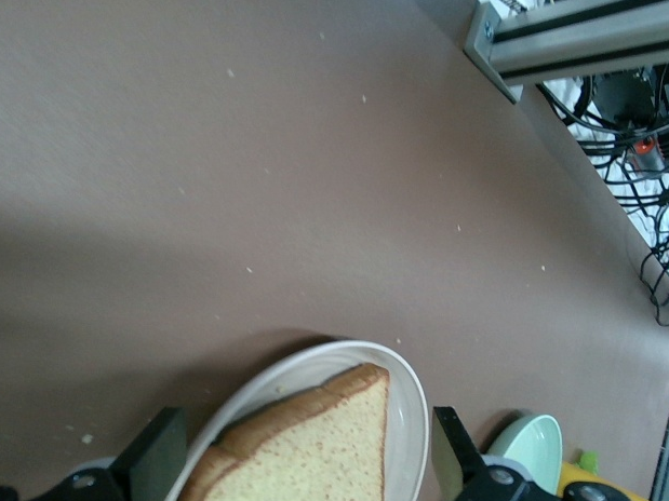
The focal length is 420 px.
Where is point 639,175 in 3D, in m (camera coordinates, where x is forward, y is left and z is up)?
(0.623, -0.458, 0.113)

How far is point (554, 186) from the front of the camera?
0.446 meters

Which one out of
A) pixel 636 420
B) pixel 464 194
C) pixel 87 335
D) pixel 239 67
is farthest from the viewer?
pixel 636 420

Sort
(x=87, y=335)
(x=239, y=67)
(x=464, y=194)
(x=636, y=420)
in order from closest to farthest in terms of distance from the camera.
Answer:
1. (x=87, y=335)
2. (x=239, y=67)
3. (x=464, y=194)
4. (x=636, y=420)

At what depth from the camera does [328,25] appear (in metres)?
0.230

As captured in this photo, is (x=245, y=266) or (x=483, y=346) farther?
(x=483, y=346)

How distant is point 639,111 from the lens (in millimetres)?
488

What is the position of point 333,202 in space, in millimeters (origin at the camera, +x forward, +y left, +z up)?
(250, 1, 28)

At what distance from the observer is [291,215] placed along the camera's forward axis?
0.231 metres

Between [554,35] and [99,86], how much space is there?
287mm

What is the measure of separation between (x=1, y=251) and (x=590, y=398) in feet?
2.453

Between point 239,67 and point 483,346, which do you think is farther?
point 483,346

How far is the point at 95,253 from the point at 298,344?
0.121 meters

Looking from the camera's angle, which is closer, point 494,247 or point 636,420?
point 494,247

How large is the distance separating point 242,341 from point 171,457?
0.088 m

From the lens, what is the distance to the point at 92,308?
173mm

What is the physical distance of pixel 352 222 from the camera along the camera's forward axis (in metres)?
0.262

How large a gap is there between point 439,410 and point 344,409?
0.373 ft

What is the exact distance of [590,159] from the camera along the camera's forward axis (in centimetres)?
50.9

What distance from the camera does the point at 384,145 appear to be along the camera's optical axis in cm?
27.1

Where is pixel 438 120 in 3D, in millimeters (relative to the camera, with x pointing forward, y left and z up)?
(303, -75, 94)

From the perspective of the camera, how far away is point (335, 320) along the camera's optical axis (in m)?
0.264

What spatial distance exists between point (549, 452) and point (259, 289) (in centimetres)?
46.4
